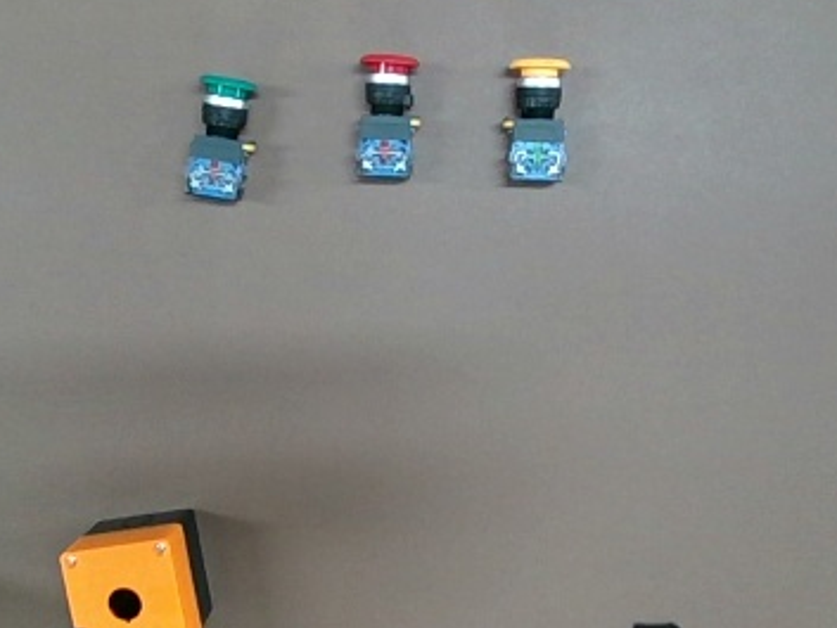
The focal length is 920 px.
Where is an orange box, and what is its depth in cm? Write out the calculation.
Position in the image: (138, 586)
Opposite edges: (67, 606), (202, 580)
Size in the image = √((202 − 67)² + (606 − 580)²) = 137 px
Real size ≈ 8.5 cm
Depth = focal length × real size ÷ size in the image = 920 × 8.5 ÷ 137 = 57.1 cm
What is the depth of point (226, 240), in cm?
62.0
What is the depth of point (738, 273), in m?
0.616
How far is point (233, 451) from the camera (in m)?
0.636
